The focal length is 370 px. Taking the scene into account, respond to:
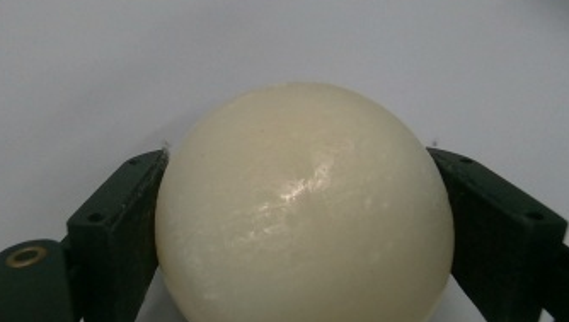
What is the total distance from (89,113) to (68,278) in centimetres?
7.8

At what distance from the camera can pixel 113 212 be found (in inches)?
2.61

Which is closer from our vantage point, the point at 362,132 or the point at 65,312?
the point at 65,312

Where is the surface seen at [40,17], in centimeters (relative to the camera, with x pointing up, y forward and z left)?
(5.5, 13.4, 9.5)

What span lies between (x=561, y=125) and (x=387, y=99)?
0.206 feet

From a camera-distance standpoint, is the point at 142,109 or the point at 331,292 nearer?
the point at 331,292

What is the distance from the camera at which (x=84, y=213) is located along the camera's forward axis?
0.066m

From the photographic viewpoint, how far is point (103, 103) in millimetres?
123

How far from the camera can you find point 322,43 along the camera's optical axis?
0.143 metres

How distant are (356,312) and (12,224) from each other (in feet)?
0.329

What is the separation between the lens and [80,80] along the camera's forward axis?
12.5 cm

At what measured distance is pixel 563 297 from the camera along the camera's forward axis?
2.70 inches

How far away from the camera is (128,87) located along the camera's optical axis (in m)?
0.126

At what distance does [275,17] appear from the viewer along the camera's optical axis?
146mm

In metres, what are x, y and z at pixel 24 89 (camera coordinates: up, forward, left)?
(0.025, 0.122, 0.091)

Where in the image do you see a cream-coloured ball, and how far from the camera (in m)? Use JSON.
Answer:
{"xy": [304, 215], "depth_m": 0.069}

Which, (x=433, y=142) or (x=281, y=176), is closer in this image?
(x=281, y=176)

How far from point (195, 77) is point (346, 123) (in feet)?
0.240
